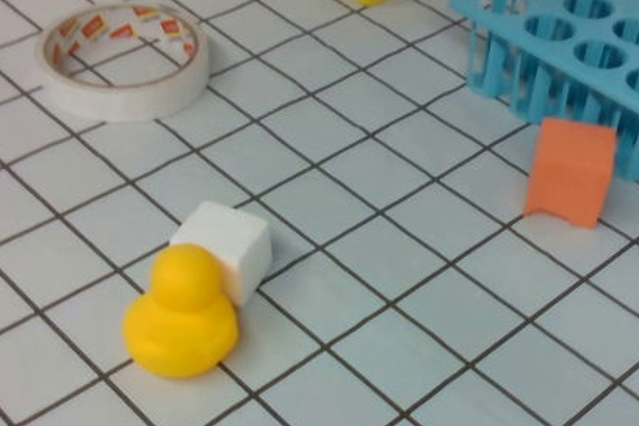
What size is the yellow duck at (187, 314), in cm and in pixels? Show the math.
Physical size ≈ 5.2 cm
Opposite edges: (155, 372), (216, 263)
Apparent size = √((216 − 155)² + (372 − 263)²) = 125 px
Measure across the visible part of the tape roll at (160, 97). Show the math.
Physical size ≈ 9.2 cm
Opposite edges: (38, 63), (209, 63)
Apparent size = 209 − 38 = 171 px
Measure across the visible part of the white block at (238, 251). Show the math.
Physical size ≈ 4.2 cm
Opposite edges: (196, 211), (264, 276)
Apparent size = √((264 − 196)² + (276 − 211)²) = 94 px
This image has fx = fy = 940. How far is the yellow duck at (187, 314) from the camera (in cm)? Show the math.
Distance from the camera = focal length × physical size ÷ apparent size = 940 × 5.2 ÷ 125 = 39.1 cm
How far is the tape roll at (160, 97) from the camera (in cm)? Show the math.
Distance from the camera = focal length × physical size ÷ apparent size = 940 × 9.2 ÷ 171 = 50.6 cm
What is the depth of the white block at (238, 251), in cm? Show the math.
Distance from the camera = focal length × physical size ÷ apparent size = 940 × 4.2 ÷ 94 = 42.0 cm
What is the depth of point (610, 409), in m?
0.387
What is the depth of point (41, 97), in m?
0.529
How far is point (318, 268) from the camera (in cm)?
44.4
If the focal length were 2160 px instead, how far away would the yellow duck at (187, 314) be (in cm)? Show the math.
Distance from the camera = focal length × physical size ÷ apparent size = 2160 × 5.2 ÷ 125 = 89.9 cm
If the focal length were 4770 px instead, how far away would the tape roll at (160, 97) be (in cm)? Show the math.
Distance from the camera = focal length × physical size ÷ apparent size = 4770 × 9.2 ÷ 171 = 256.6 cm
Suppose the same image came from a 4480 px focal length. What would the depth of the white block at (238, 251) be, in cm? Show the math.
Distance from the camera = focal length × physical size ÷ apparent size = 4480 × 4.2 ÷ 94 = 200.2 cm
